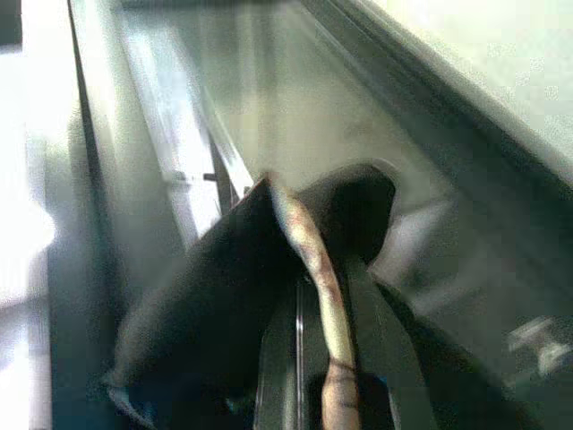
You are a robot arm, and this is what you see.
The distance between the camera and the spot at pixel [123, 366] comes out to 8.6 centimetres.
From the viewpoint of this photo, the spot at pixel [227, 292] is 9.1 centimetres away.
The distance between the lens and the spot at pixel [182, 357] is 8.9 centimetres.
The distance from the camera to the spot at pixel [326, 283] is 7.3 centimetres.
